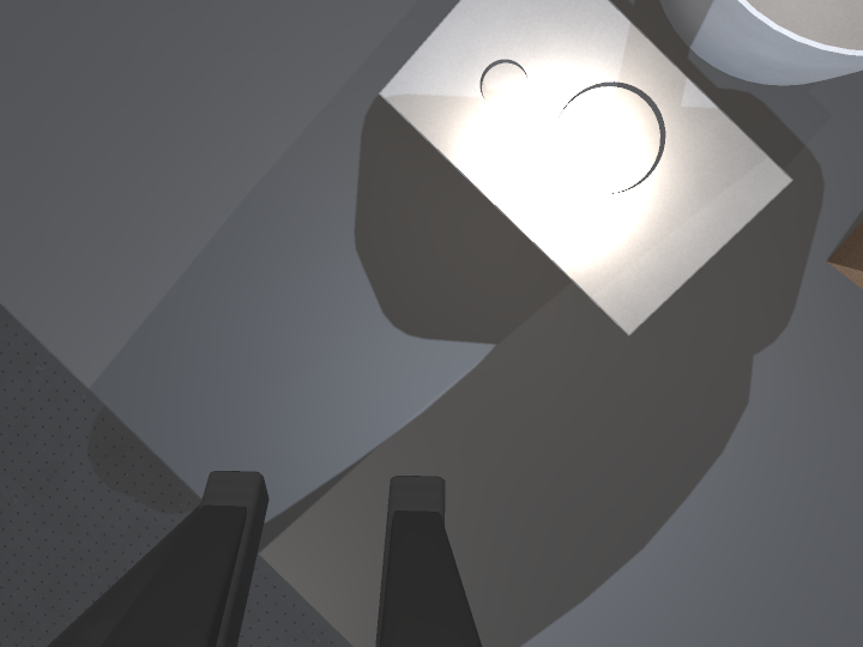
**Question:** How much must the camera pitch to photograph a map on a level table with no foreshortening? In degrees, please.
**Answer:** 13

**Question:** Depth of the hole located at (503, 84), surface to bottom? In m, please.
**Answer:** 0.008

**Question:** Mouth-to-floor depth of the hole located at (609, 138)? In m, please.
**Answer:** 0.012

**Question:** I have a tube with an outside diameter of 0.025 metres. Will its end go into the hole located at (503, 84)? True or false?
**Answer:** false

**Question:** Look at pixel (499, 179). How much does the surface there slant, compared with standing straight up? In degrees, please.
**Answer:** 90

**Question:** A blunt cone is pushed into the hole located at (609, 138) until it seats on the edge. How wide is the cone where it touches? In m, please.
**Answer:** 0.034

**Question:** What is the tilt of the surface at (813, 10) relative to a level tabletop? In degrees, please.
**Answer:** 0

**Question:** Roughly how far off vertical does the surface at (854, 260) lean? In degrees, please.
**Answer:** 0

